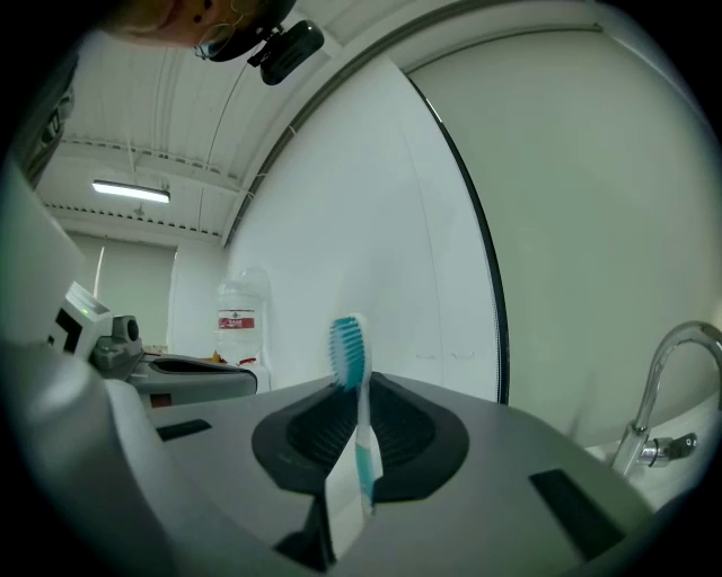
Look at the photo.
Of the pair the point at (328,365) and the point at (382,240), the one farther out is the point at (328,365).
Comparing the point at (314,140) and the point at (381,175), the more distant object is the point at (314,140).
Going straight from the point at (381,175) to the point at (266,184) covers 164.5 cm.
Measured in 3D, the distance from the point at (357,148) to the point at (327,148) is 27.5 cm.
